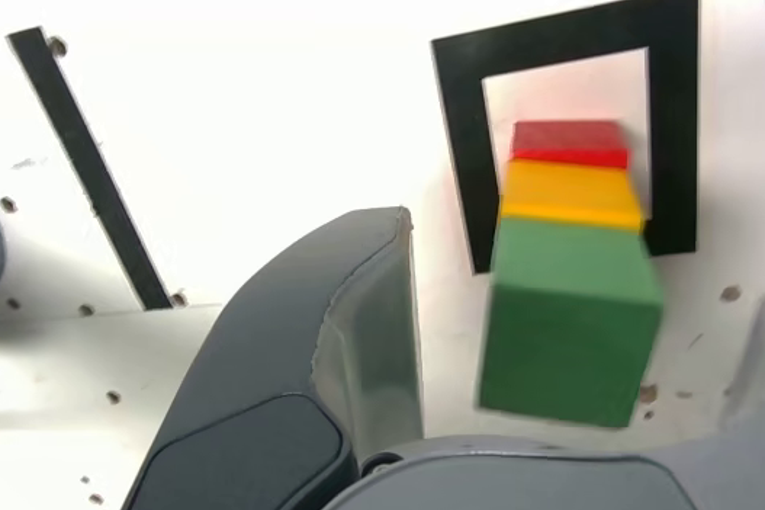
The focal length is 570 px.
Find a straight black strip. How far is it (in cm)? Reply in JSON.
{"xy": [28, 42], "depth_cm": 25.6}
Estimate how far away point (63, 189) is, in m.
0.291
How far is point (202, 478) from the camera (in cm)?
6.6
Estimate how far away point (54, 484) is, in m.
0.424
